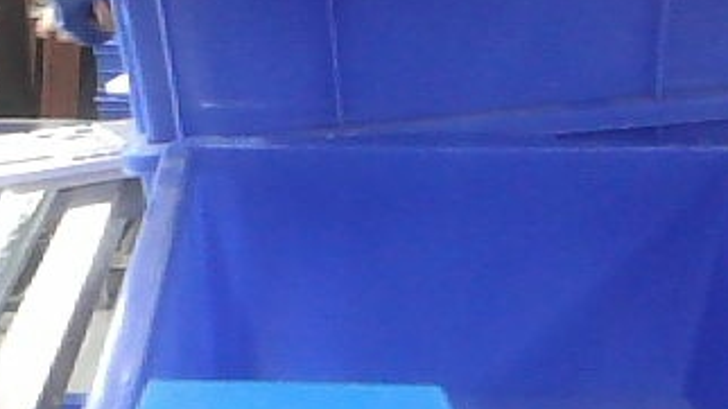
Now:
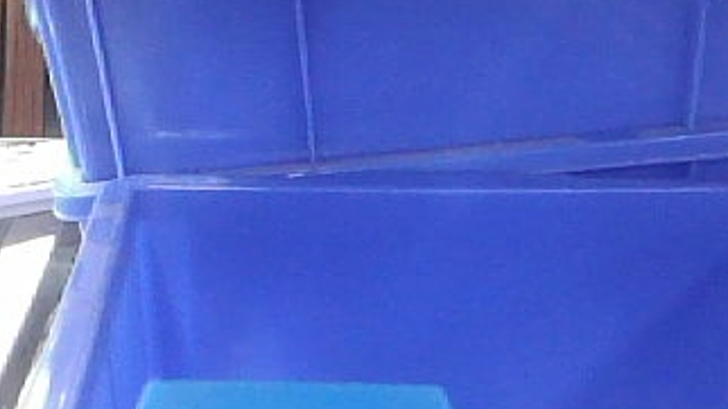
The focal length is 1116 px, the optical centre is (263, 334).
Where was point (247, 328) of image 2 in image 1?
[285, 267]
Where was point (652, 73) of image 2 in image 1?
[626, 51]
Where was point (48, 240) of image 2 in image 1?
[105, 206]
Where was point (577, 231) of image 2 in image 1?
[563, 184]
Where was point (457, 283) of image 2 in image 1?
[462, 228]
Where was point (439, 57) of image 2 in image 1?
[447, 38]
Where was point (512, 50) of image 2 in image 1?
[508, 32]
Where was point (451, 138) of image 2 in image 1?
[457, 107]
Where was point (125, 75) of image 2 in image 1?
[185, 54]
